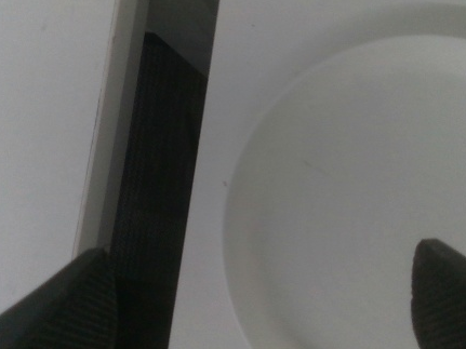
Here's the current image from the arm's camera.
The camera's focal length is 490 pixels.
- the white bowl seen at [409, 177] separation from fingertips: 5.8 inches.
